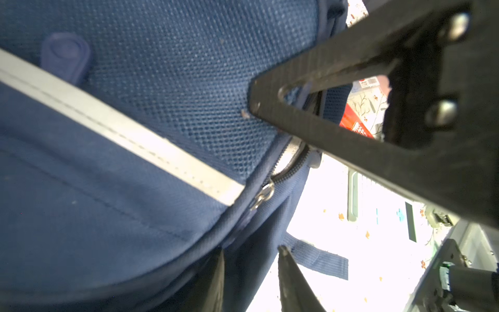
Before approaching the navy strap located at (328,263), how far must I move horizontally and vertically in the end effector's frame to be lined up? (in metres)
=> Right: 0.101 metres, down: 0.124 metres.
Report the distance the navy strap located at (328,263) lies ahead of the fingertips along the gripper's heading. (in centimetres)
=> 7.7 centimetres.
